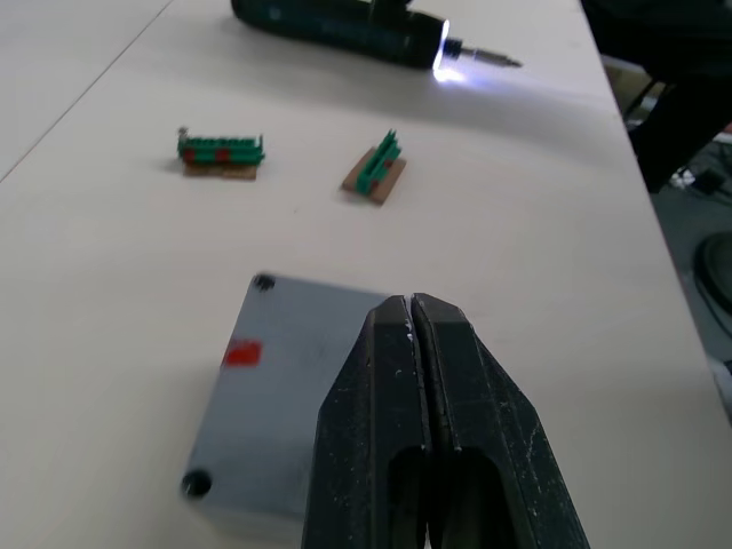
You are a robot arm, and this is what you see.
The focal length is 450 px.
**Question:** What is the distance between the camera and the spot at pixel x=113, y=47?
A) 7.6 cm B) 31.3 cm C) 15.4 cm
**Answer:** B)

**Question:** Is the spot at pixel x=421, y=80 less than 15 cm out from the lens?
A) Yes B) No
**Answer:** B)

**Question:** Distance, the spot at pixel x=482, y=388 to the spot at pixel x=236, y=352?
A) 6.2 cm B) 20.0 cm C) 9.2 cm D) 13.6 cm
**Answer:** C)

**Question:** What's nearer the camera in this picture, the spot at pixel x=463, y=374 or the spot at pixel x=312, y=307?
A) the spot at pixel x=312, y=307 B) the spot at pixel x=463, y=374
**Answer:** B)

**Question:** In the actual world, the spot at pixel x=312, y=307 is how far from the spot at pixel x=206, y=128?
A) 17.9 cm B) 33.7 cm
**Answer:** A)

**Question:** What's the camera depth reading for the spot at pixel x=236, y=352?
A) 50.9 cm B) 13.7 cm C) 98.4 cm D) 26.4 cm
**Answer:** B)

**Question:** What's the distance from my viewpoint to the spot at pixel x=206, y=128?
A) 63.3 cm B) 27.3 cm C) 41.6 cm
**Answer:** B)

